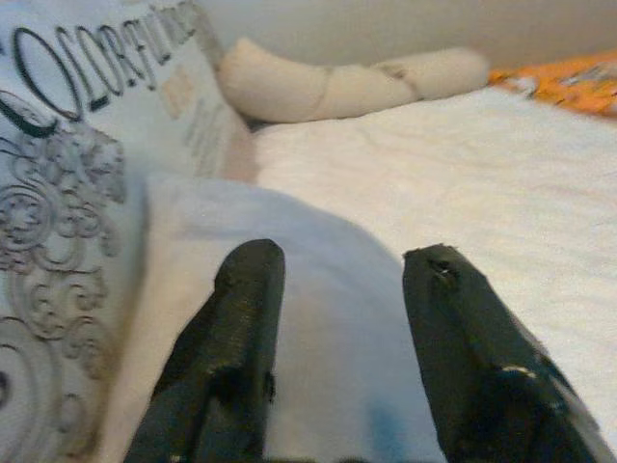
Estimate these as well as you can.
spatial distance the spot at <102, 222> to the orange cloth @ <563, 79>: 46.6 in.
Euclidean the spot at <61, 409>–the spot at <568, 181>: 27.8 in.
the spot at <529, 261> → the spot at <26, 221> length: 19.5 in.
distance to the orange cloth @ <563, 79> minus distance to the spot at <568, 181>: 15.8 in.
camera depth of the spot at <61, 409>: 6.4 in.
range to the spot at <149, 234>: 10.8 in.
